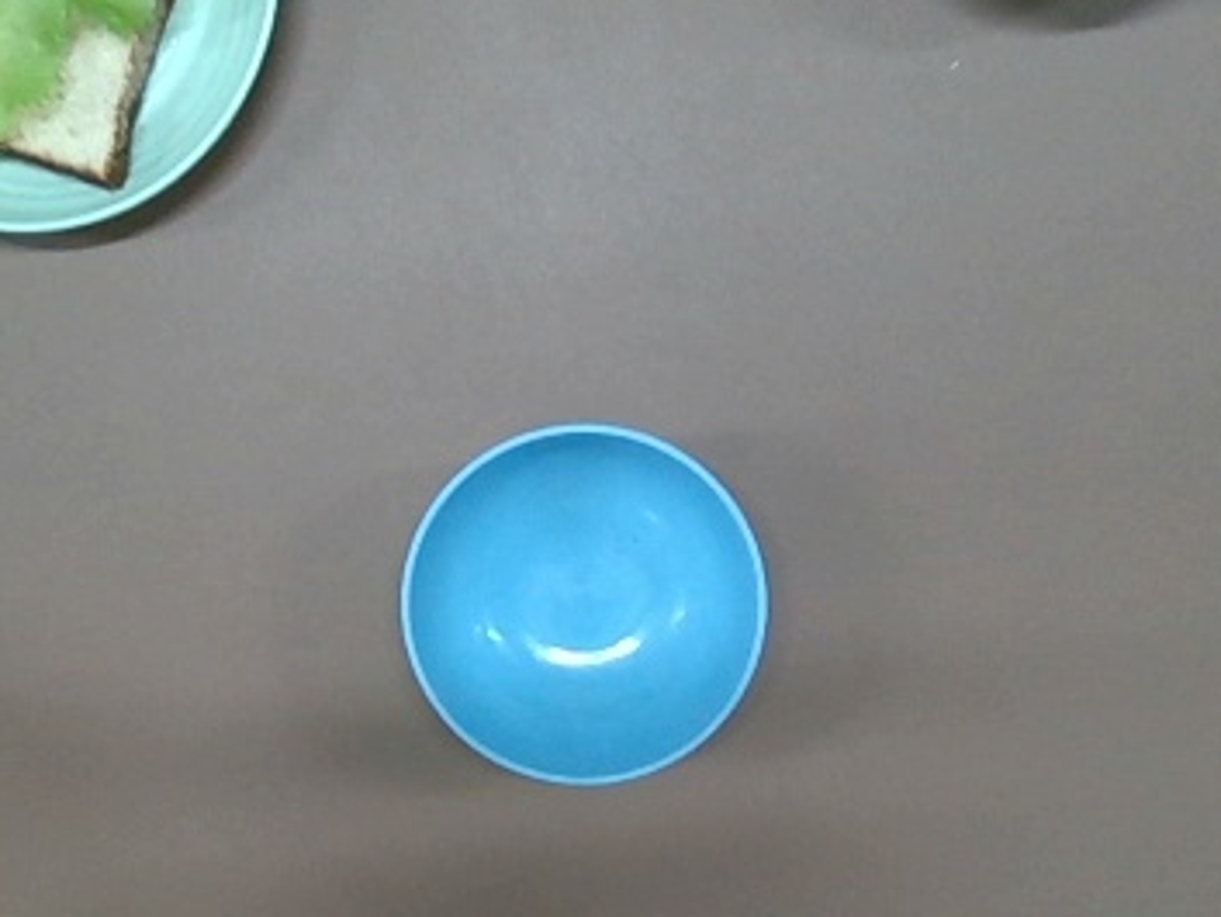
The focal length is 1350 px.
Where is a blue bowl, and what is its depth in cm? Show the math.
Pixel: (582, 572)
Edge pixels: (402, 605), (766, 605)
Apparent size = 766 - 402 = 364 px
Actual size ≈ 13.5 cm
Depth = focal length * actual size / apparent size = 1350 * 13.5 / 364 = 50.1 cm
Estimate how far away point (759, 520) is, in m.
0.541
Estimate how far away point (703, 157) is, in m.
0.515
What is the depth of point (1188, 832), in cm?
55.8
